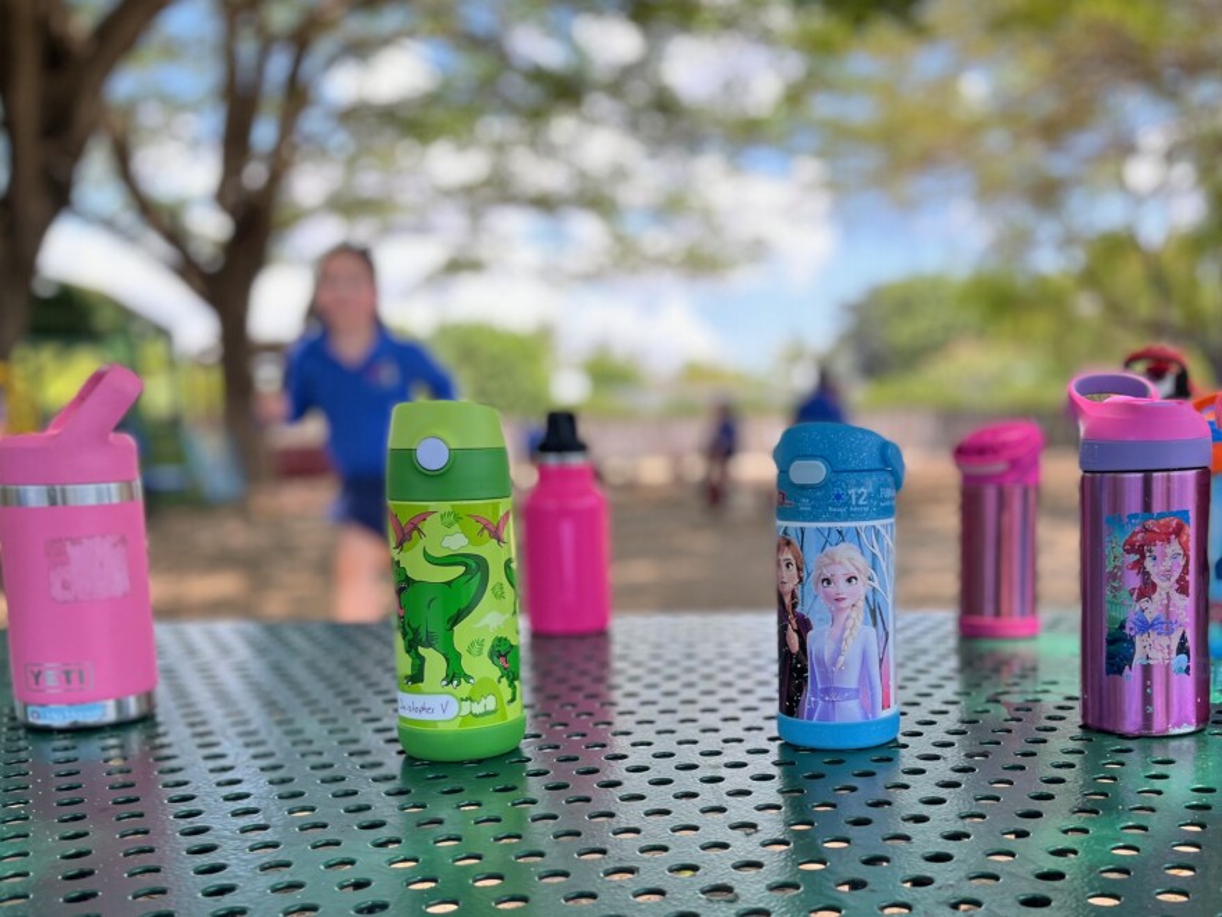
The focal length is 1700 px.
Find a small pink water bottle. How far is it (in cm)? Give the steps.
Location: (567, 537)
Edge pixels: (561, 411), (570, 634)
Size in the image = sqrt((570 - 561)^2 + (634 - 411)^2) = 223 px
Real size ≈ 18.1 cm
Distance = focal length * real size / size in the image = 1700 * 18.1 / 223 = 138.0 cm
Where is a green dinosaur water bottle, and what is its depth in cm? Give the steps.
Location: (453, 582)
Edge pixels: (445, 402), (464, 760)
Size in the image = sqrt((464 - 445)^2 + (760 - 402)^2) = 359 px
Real size ≈ 20.8 cm
Distance = focal length * real size / size in the image = 1700 * 20.8 / 359 = 98.5 cm
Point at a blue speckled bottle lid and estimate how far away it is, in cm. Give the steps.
Location: (836, 474)
Edge pixels: (776, 473), (903, 477)
Size in the image = sqrt((903 - 776)^2 + (477 - 473)^2) = 127 px
Real size ≈ 7.4 cm
Distance = focal length * real size / size in the image = 1700 * 7.4 / 127 = 99.1 cm
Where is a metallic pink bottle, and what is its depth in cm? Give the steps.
Location: (1142, 557)
Edge pixels: (1136, 377), (1150, 732)
Size in the image = sqrt((1150 - 1136)^2 + (732 - 377)^2) = 355 px
Real size ≈ 20.3 cm
Distance = focal length * real size / size in the image = 1700 * 20.3 / 355 = 97.2 cm
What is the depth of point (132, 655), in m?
1.117
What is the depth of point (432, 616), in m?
0.976
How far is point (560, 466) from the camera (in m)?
1.389
